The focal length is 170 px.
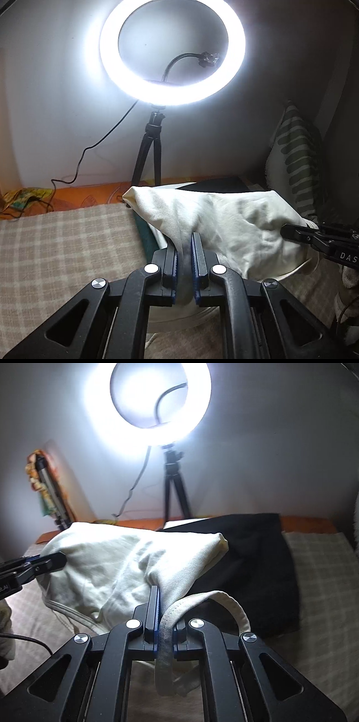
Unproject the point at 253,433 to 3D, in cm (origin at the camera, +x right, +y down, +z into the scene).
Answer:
(17.0, -23.9, 29.1)

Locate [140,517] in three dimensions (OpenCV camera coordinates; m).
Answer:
(-0.117, -0.074, 0.492)

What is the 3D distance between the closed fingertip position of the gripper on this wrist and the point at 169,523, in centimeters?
24.5

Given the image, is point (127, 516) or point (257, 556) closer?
point (257, 556)

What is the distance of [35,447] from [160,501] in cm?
45.9

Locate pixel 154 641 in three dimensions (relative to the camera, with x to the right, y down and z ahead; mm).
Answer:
(-11, 47, 70)

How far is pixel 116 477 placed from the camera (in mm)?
406

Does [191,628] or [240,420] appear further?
[240,420]

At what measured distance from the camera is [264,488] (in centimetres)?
38.1

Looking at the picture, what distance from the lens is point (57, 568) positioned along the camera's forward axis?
14.8 centimetres

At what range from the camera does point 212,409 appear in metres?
0.273

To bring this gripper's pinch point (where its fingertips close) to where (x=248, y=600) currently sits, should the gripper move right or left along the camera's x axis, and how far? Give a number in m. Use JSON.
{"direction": "right", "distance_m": 0.102}

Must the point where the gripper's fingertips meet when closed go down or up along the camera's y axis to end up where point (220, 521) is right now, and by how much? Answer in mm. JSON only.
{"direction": "up", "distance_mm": 74}

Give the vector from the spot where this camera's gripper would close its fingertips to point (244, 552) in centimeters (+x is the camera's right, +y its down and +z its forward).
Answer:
(10.3, -2.5, 10.2)

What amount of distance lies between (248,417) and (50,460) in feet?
1.752

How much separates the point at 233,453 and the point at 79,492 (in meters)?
0.454

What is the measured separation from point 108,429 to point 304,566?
534 mm

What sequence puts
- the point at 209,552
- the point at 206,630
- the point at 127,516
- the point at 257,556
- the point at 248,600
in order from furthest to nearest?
the point at 127,516, the point at 257,556, the point at 248,600, the point at 209,552, the point at 206,630

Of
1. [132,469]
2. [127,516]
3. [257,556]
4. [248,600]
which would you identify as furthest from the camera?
[127,516]

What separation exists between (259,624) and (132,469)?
0.410 meters

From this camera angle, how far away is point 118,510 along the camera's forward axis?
1.582 ft

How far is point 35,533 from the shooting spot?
24.34 inches

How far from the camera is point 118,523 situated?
19.57 inches

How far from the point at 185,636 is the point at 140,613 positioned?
0.097 ft

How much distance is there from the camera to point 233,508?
1.451 ft

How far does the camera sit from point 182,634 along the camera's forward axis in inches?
2.94

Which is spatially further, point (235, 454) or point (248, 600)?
point (235, 454)
